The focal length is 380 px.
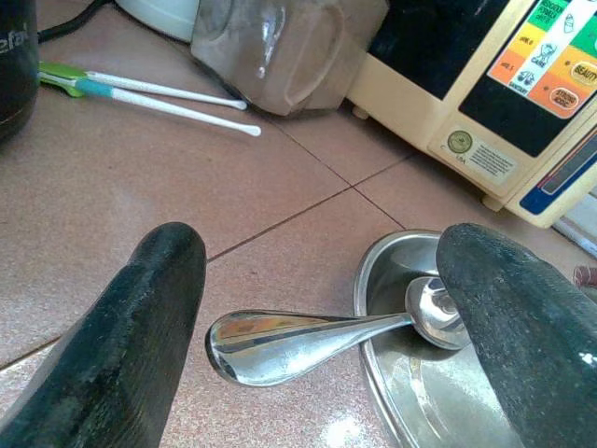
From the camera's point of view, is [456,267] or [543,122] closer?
[456,267]

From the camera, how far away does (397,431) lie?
123 mm

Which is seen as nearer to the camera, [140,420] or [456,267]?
[140,420]

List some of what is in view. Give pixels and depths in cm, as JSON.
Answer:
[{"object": "reddish tile counter", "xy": [141, 178], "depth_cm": 19.7}]

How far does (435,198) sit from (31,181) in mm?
287

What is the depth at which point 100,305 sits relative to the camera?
2.57 inches

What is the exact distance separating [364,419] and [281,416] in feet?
0.119

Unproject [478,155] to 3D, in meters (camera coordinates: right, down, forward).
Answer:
(0.149, -0.058, 0.309)

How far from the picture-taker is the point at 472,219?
0.326m

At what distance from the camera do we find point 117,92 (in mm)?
222

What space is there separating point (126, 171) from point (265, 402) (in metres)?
0.135

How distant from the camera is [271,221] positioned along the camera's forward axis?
0.215 m

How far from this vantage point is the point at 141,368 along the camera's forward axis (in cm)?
6.2

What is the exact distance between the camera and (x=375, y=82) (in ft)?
1.100

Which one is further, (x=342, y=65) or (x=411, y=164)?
(x=411, y=164)

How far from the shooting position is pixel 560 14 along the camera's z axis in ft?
0.825

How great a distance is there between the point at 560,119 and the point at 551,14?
0.072 metres

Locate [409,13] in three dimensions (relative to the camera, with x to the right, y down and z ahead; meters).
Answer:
(0.088, -0.171, 0.300)
